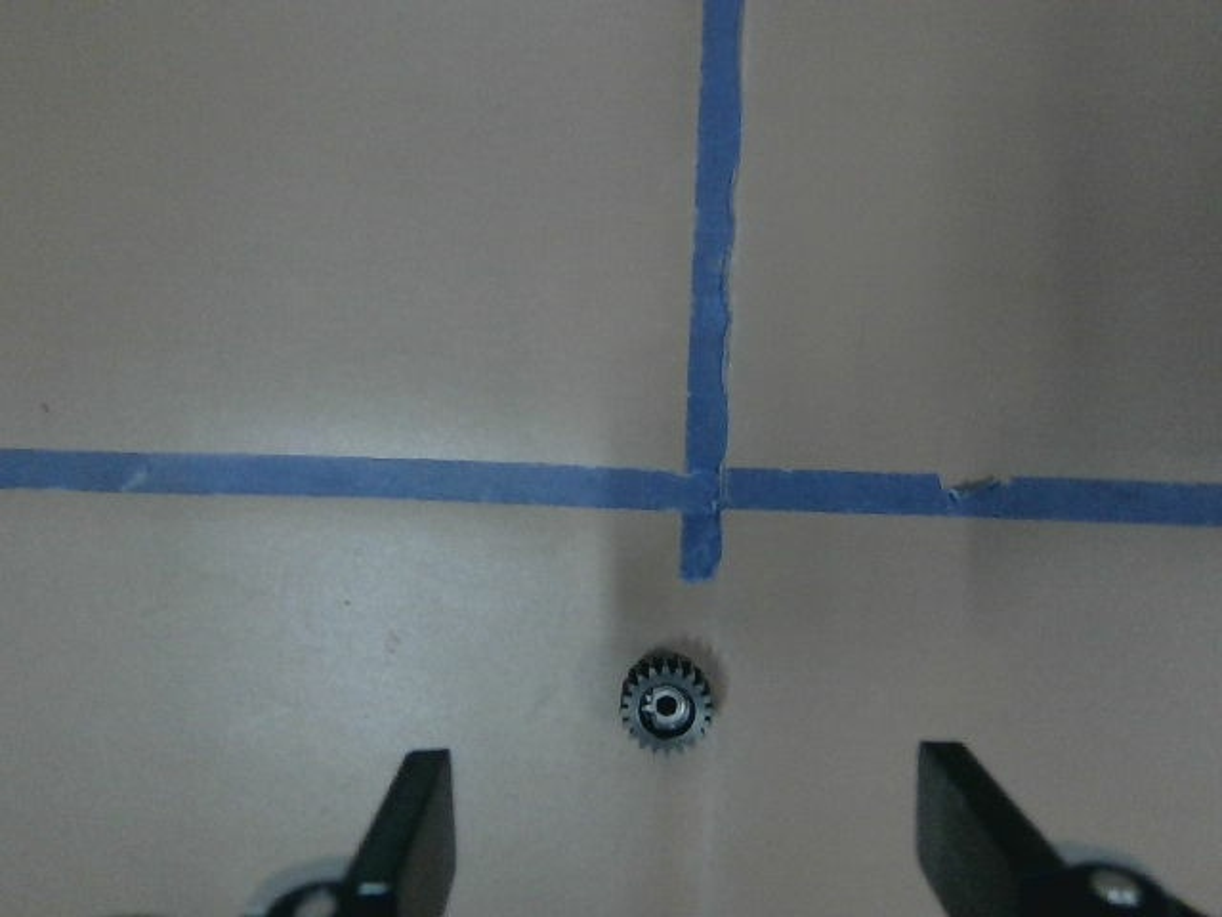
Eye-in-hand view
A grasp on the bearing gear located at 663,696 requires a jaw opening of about 2.1 centimetres.
